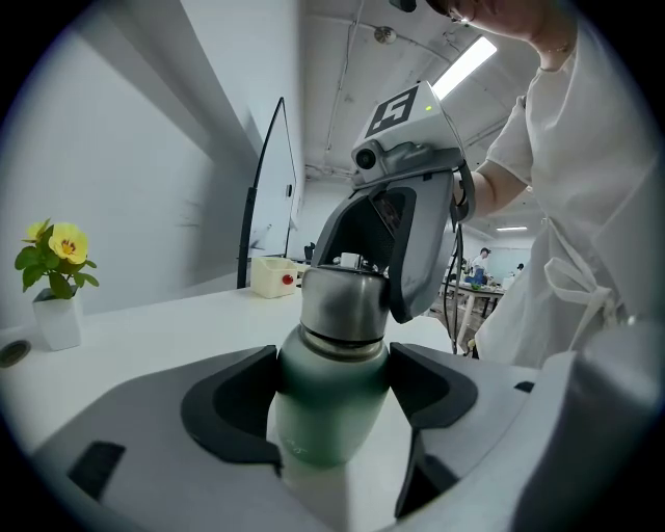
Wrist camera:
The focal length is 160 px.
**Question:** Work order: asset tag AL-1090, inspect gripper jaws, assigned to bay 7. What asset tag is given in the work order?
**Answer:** AL-1090

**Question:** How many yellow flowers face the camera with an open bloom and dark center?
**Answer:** Just one

**Question:** Estimate depth: the green metal bottle near (326, 400).
**Answer:** That's 2.9 in.

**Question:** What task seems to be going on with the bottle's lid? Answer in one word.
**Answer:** Unscrewing

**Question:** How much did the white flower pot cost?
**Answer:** The photo can't show what the pot cost.

**Question:** What is the distance between the green metal bottle near (326, 400) and point (280, 138), measured point to point?
**Answer:** They're about 46.4 in apart.

**Question:** Report the point-to-point distance between point (295, 250) and point (269, 312).
**Answer:** Around 186.4 in.

**Question:** Is the camera more than 1 in away from point (333, 288)? Reply YES or NO.
**Answer:** YES.

